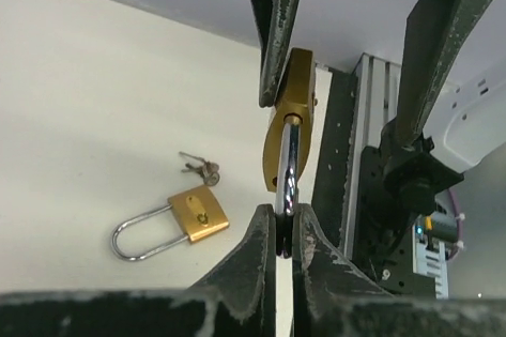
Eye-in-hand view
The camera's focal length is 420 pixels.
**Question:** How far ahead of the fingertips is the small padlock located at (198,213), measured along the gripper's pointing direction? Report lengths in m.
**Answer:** 0.152 metres

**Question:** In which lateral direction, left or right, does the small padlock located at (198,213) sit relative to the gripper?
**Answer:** left

